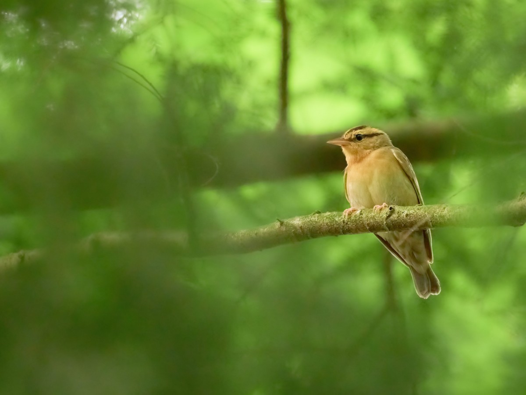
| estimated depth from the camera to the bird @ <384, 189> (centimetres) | 59 |
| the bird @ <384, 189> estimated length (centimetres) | 12 |
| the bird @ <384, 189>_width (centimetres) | 5 |
